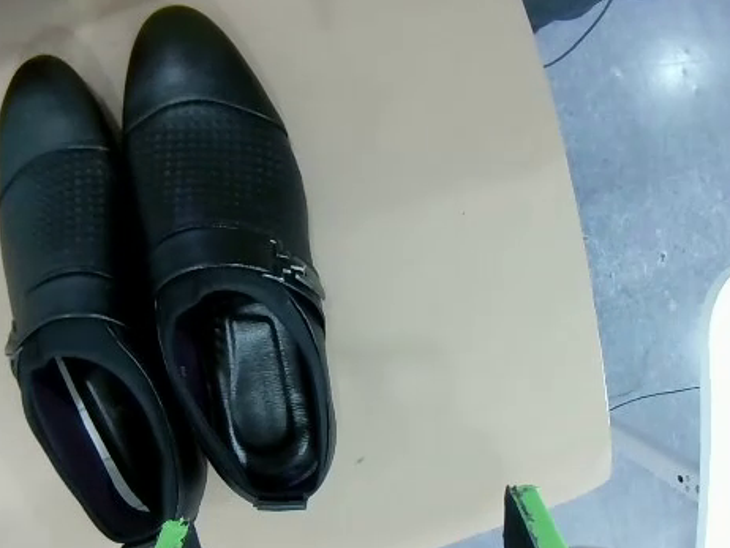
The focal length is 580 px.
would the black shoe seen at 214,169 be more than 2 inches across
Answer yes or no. Yes
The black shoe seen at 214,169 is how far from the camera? In camera coordinates, the black shoe seen at 214,169 has a depth of 10.5 inches.
